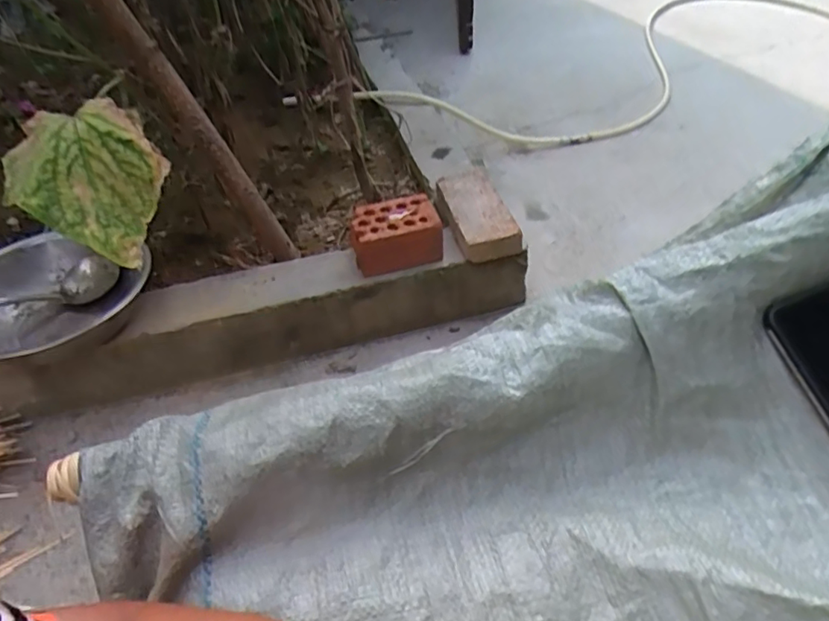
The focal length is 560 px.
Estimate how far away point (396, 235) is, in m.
1.004
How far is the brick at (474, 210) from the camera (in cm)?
110.9
